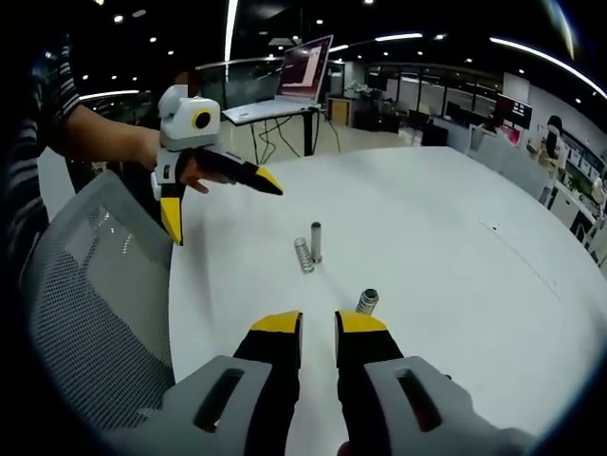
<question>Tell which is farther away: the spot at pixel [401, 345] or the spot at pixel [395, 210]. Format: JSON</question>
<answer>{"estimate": "spot at pixel [395, 210]"}</answer>
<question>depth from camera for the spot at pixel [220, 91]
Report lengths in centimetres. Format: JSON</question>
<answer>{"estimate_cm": 382.6}</answer>
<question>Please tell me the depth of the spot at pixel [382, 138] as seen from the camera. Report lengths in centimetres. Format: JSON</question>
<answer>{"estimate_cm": 394.5}</answer>
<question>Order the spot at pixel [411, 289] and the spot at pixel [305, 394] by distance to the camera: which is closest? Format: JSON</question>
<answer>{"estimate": "spot at pixel [305, 394]"}</answer>
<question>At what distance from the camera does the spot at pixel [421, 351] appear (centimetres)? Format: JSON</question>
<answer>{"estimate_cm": 15.3}</answer>
